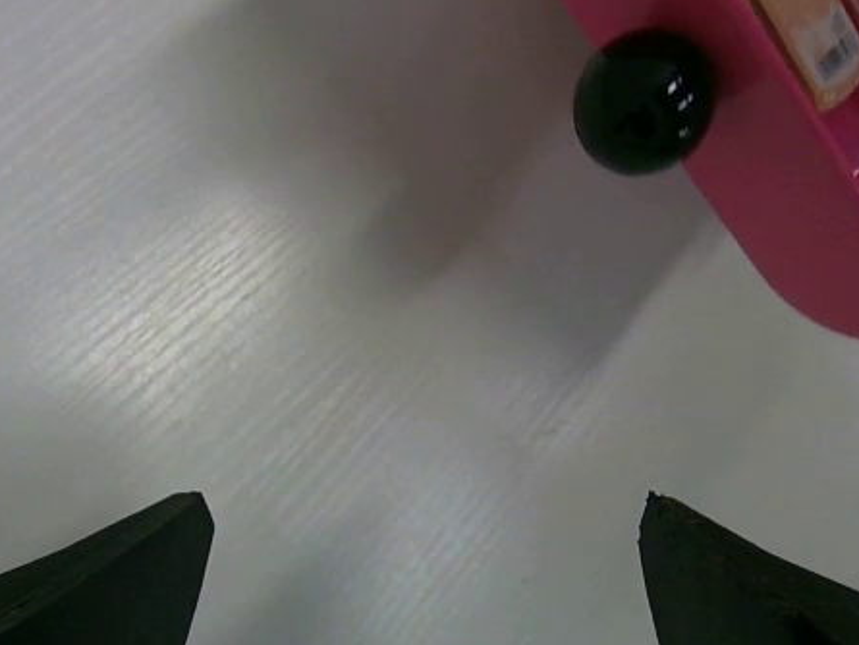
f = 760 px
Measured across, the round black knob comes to 28 mm.
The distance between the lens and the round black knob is 158 mm.
